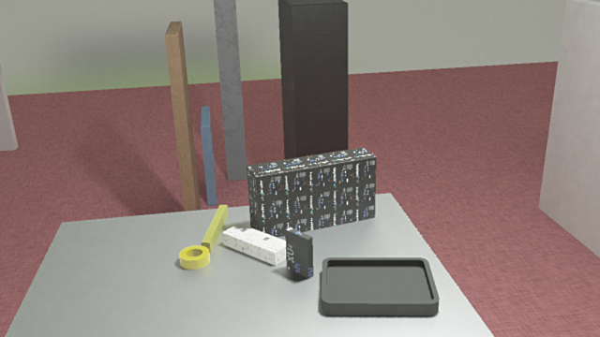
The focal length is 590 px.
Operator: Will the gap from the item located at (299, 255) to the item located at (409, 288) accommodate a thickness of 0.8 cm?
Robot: Yep.
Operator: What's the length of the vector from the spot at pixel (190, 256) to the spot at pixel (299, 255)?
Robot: Roughly 22.4 cm.
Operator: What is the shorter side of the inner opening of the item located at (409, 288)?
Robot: Roughly 12.7 cm.
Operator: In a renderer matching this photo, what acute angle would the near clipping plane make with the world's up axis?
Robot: Roughly 22°.
